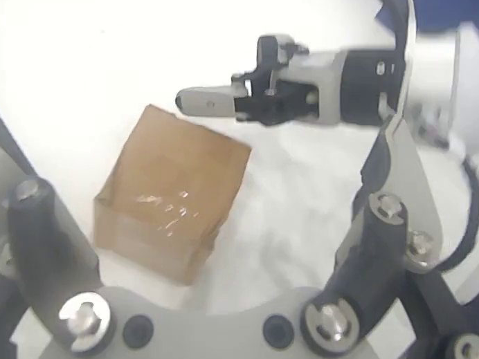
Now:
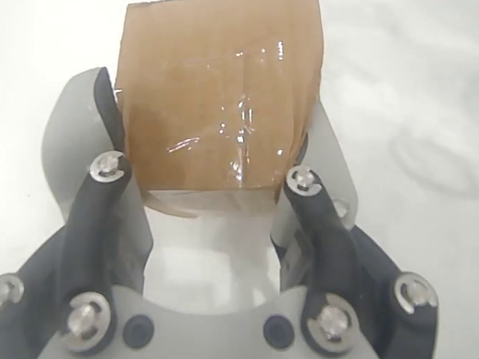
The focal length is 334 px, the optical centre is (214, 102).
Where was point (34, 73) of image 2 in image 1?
[17, 101]
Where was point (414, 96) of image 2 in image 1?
[326, 191]
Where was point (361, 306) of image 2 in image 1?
on the gripper
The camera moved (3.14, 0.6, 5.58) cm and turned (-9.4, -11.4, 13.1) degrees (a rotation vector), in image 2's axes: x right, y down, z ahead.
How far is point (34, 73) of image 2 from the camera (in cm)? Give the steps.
Match in image 1: (17, 101)
Lens distortion: small
Without the rotation = (17, 101) rotated by (9.4, 11.4, -13.1) degrees = (96, 83)
Disparity in x = 96 - 34 = 62 px
Pixels from centre = 96 - 214 = -118 px
Depth = (focal length * move right - pixels from centre * move ahead) / disparity = (334 * 3.14 - (-118) * 5.58) / 62 = (1048.76 - (-658.44)) / 62 = 1707.2 / 62 = 27.5 cm
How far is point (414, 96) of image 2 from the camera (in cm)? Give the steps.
Match in image 1: (326, 191)
Lens distortion: small
Without the rotation = (326, 191) rotated by (9.4, 11.4, -13.1) degrees = (415, 103)
Disparity in y = 103 - 96 = 7 px, too small to triangulate
Depth by eye ~ 25.3 cm
